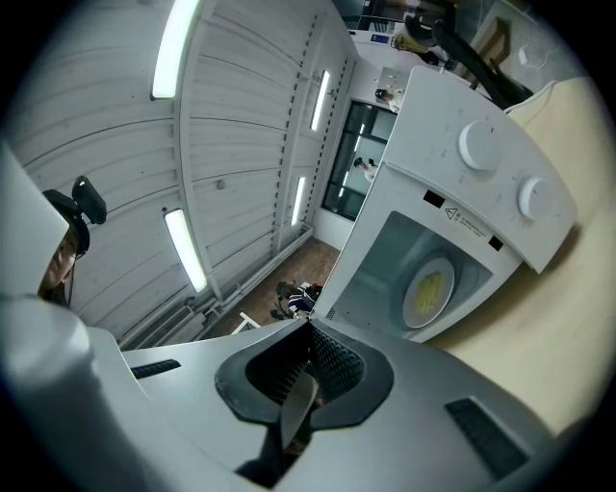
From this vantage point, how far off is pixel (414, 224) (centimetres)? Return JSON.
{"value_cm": 37.7}
